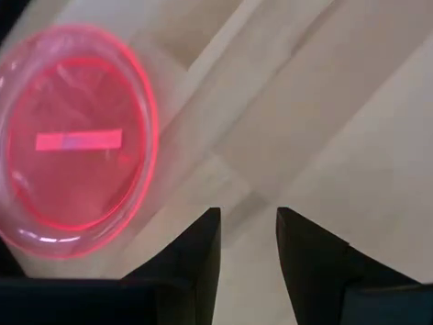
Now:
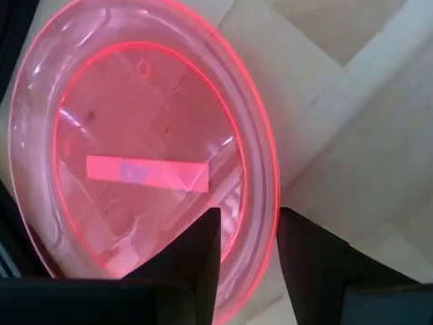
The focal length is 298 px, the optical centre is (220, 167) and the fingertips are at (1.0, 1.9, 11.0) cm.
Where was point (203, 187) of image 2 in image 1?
[118, 145]
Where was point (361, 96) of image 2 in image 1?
[195, 86]
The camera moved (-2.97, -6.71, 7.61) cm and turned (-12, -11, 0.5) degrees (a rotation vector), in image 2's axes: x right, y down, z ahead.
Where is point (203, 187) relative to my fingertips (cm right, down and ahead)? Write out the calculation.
Match in image 1: (118, 145)
Lens distortion: small
Without the rotation = (118, 145) rotated by (12, 11, -0.5) degrees = (176, 83)
Parallax in y = 83 - 187 = -104 px
Pixels from centre = 83 - 167 = -84 px
Depth = (focal length * move down - pixels from centre * move ahead) / parallax = (298 * (-6.71) - (-84) * 7.61) / (-104) = (-1999.58 - (-639.24)) / (-104) = -1360.34 / (-104) = 13.1 cm
Right of the camera = (x - centre x) * depth / focal length = (203 - 220) * 13.1 / 298 = -0.7 cm
Down from the camera = (y - centre y) * depth / focal length = (187 - 167) * 13.1 / 298 = 0.9 cm
Offset = (right, down, depth) - fingertips = (-0.7, 0.9, 13.1) - (1.0, 1.9, 11.0) = (-1.7, -1.0, 2.1) cm
Is that point where the fingertips would close? no
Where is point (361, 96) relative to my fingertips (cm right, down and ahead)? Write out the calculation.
Match in image 1: (195, 86)
Lens distortion: small
Without the rotation = (195, 86) rotated by (12, 11, -0.5) degrees = (252, 13)
Parallax in x = 252 - 361 = -109 px
Pixels from centre = 252 - 220 = 32 px
Depth = (focal length * move right - pixels from centre * move ahead) / parallax = (298 * (-2.97) - 32 * 7.61) / (-109) = (-885.06 - 243.52) / (-109) = -1128.58 / (-109) = 10.4 cm
Right of the camera = (x - centre x) * depth / focal length = (361 - 220) * 10.4 / 298 = 4.9 cm
Down from the camera = (y - centre y) * depth / focal length = (96 - 167) * 10.4 / 298 = -2.5 cm
Offset = (right, down, depth) - fingertips = (4.9, -2.5, 10.4) - (1.0, 1.9, 11.0) = (3.9, -4.4, -0.6) cm
Is that point where the fingertips would close? no
